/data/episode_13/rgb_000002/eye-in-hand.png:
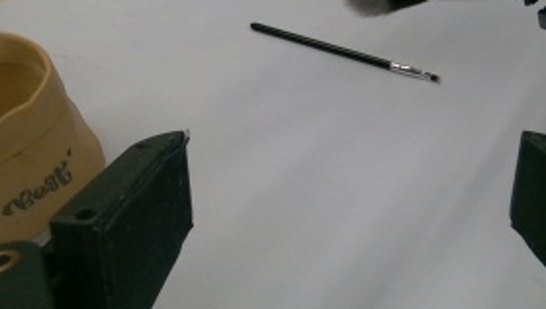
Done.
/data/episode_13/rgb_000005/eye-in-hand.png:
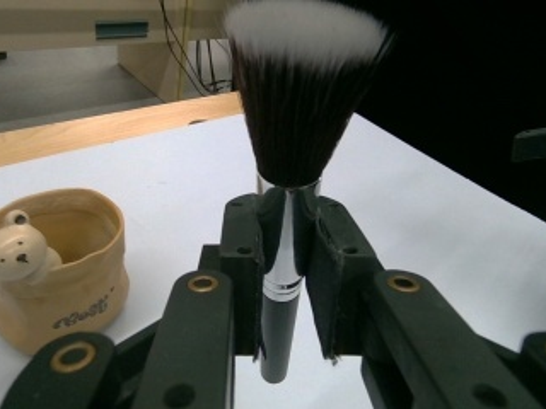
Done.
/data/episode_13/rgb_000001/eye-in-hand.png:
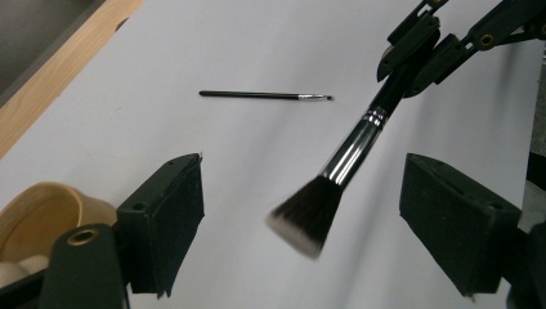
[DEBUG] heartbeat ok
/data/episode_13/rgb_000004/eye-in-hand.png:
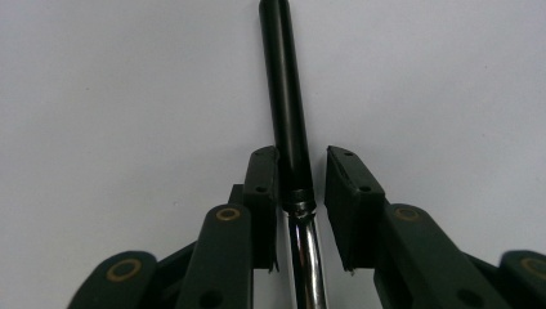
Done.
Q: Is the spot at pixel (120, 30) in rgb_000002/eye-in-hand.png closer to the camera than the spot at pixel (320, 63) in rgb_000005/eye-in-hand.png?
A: no
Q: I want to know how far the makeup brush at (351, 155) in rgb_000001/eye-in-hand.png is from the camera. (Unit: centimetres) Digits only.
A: 12
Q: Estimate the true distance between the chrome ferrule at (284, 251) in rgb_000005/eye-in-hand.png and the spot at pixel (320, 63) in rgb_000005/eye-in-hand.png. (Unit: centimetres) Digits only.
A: 5
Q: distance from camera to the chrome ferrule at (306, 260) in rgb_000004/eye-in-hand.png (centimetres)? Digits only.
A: 9
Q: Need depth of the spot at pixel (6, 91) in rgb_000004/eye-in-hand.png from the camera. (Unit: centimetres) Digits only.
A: 11
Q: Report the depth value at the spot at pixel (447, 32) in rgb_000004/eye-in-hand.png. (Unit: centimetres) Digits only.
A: 11
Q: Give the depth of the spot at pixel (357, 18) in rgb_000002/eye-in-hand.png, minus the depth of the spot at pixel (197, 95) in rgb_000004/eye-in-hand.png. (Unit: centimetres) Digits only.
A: 23
